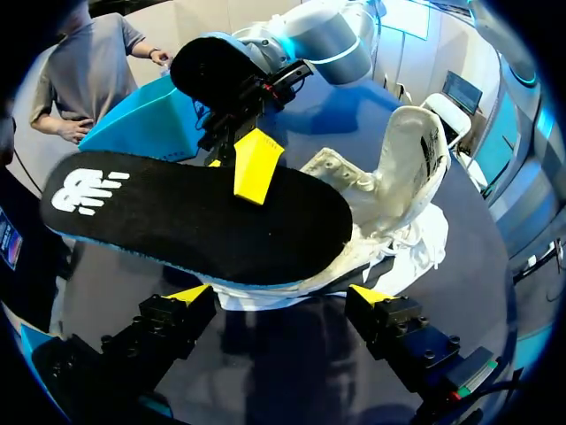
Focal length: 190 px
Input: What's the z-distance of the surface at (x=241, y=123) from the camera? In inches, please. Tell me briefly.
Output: The camera is separated from the surface at (x=241, y=123) by 5.0 inches.
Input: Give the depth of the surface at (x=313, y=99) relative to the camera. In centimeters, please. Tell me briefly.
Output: The estimated depth of the surface at (x=313, y=99) from the camera is 45.4 centimeters.
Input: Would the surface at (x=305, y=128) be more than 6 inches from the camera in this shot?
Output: yes
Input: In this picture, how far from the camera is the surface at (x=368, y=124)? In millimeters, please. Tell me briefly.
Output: The depth of the surface at (x=368, y=124) is 374 millimeters.
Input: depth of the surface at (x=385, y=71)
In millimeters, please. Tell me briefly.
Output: Along the camera's viewing axis, the surface at (x=385, y=71) is 1327 millimeters out.
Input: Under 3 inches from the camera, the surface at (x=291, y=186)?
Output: no
